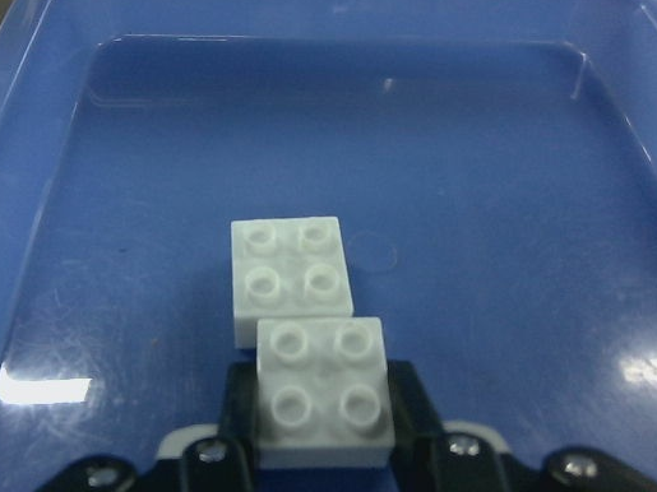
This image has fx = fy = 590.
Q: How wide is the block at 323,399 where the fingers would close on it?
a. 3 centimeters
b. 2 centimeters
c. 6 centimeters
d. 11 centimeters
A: a
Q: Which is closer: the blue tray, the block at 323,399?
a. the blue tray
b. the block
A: b
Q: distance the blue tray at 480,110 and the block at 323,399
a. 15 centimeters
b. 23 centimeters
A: a
